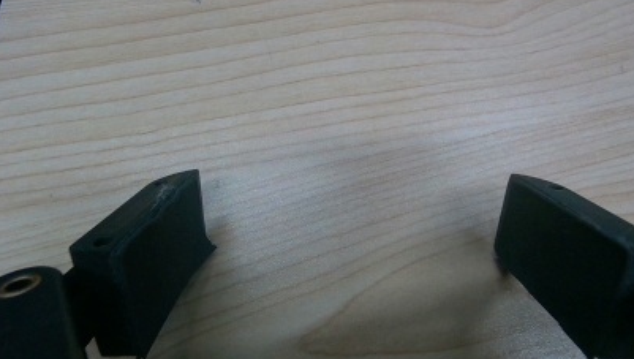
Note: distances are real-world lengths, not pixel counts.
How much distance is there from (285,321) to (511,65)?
123mm

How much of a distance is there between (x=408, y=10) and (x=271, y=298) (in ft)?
0.41

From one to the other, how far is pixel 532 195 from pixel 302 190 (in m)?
0.06

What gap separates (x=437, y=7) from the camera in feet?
0.47

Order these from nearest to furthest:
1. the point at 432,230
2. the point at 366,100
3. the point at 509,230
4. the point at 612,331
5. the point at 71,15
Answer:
the point at 612,331
the point at 509,230
the point at 432,230
the point at 366,100
the point at 71,15

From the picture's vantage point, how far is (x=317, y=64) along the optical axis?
131mm

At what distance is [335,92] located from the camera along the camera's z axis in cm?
12.5

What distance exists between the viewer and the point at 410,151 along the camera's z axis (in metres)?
0.11

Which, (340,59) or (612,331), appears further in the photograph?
(340,59)

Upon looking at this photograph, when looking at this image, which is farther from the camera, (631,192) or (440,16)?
(440,16)

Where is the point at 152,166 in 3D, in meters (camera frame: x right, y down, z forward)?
(-0.054, -0.004, 0.113)

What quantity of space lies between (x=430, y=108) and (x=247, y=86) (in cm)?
6.7

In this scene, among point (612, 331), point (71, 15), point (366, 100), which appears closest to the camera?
point (612, 331)

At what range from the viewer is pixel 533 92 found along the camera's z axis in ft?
0.41

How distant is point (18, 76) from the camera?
130 mm

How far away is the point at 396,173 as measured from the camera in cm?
11.1

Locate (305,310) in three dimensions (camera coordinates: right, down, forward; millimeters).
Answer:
(-3, 36, 94)

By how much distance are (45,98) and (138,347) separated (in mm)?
108

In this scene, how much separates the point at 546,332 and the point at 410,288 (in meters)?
0.04

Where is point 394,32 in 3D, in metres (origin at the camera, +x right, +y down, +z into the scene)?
(0.031, -0.060, 0.138)

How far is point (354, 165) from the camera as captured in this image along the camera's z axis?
0.11 metres

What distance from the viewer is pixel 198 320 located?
0.09 m

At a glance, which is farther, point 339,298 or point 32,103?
point 32,103
